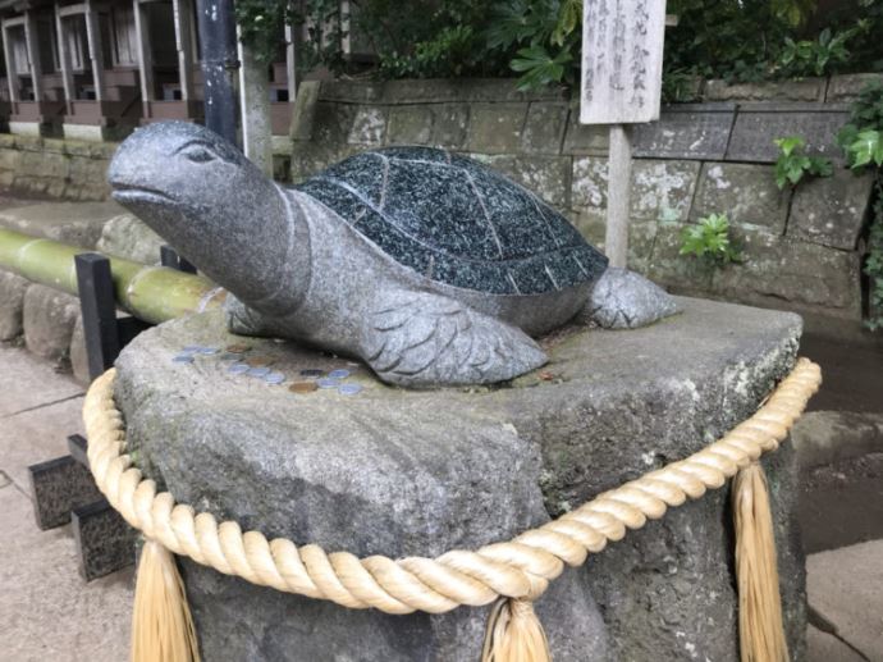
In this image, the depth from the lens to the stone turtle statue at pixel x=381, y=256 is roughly 1.238 metres.
